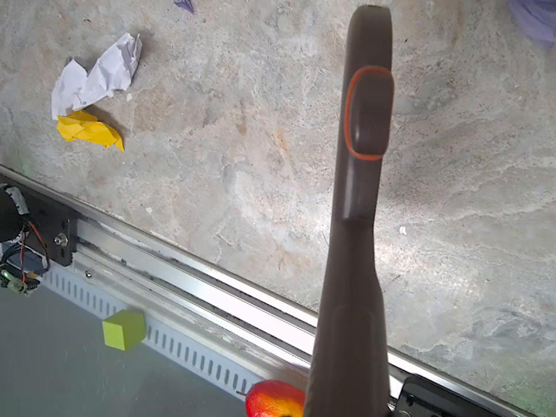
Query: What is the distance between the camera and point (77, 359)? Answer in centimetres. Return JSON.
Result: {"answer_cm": 55.9}
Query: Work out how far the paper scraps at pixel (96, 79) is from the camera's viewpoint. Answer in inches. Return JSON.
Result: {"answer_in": 16.5}
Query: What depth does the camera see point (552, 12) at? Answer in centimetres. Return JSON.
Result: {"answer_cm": 22.8}
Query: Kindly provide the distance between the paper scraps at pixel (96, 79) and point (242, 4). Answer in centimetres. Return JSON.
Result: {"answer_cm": 17.2}
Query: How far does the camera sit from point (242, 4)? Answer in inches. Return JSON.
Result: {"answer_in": 13.6}
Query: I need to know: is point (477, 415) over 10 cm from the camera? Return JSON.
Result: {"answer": true}
